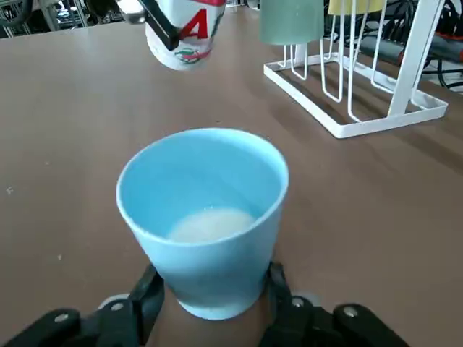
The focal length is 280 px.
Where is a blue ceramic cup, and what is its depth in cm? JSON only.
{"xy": [204, 219], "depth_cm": 16.4}
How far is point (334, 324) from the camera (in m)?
0.10
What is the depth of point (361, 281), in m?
0.17
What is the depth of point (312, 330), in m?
0.09
